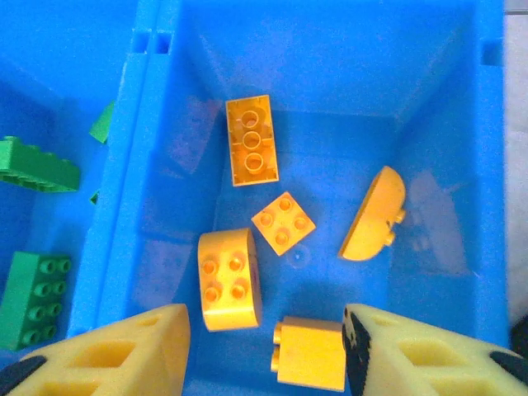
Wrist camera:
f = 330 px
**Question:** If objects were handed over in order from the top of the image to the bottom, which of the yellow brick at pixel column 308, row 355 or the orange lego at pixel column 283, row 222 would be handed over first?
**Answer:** the orange lego

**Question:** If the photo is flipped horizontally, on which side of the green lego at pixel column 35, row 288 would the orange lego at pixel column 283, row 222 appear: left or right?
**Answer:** left

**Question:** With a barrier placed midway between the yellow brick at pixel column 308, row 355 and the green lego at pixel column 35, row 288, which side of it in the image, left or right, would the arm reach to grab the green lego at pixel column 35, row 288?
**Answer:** left

